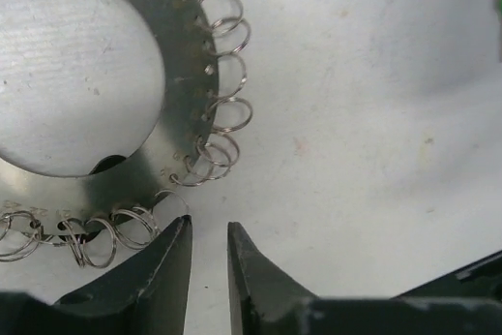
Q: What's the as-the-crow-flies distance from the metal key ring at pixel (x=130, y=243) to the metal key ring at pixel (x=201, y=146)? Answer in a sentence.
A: The distance separating the metal key ring at pixel (x=130, y=243) and the metal key ring at pixel (x=201, y=146) is roughly 6.1 centimeters.
